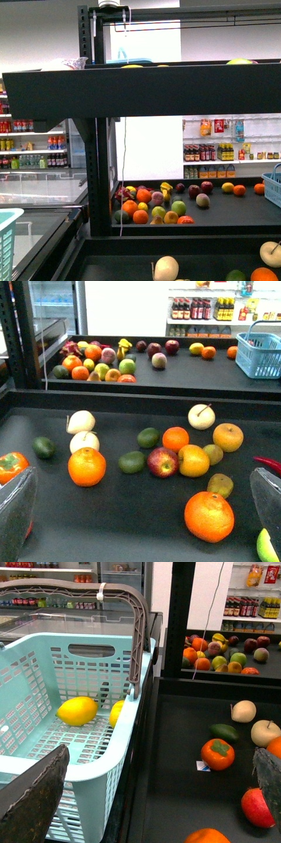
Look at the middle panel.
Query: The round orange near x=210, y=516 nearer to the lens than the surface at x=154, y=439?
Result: Yes
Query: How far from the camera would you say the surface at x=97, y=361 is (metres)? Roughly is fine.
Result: 1.49
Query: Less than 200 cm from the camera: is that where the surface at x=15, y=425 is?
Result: Yes
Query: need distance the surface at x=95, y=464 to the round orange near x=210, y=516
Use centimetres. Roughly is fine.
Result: 29
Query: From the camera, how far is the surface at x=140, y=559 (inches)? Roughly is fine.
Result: 20
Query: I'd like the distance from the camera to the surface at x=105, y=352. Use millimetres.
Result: 1465
